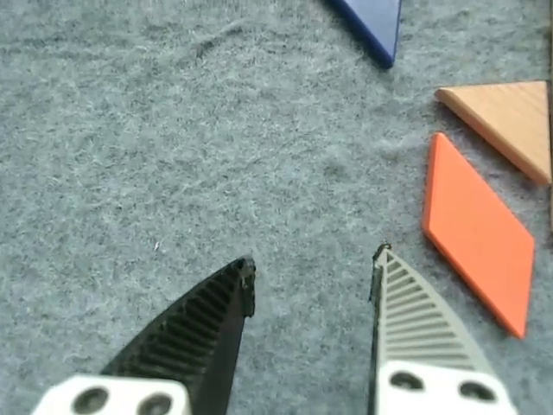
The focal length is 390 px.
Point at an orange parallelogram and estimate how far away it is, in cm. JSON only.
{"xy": [477, 230], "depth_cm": 13.1}
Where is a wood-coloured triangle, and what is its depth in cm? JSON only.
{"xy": [510, 117], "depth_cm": 13.0}
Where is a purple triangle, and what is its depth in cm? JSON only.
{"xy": [373, 27], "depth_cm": 13.5}
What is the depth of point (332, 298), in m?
0.146
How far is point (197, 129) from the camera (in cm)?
15.2
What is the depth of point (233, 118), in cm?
15.0
